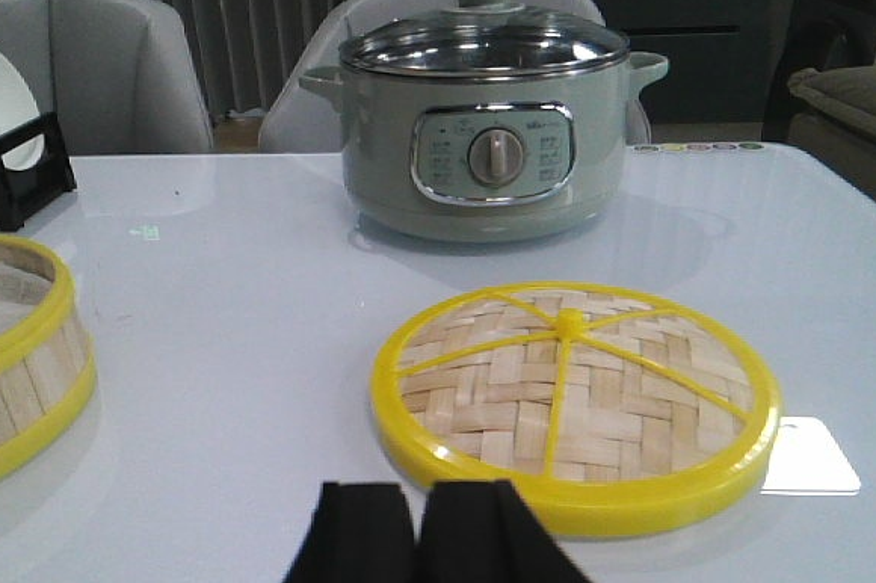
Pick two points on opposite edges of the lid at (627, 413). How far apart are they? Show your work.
Physical size ≈ 20.5 cm
Edges: (372, 393), (777, 425)
Size in pixels = √((777 − 372)² + (425 − 393)²) = 406 px
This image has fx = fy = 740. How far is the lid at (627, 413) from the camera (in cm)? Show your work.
Depth = focal length × physical size / size in pixels = 740 × 20.5 / 406 = 37.4 cm
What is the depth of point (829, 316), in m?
0.50
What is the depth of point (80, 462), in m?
0.39
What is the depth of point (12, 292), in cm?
48.6
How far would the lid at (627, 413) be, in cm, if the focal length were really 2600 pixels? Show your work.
Depth = focal length × physical size / size in pixels = 2600 × 20.5 / 406 = 131.3 cm
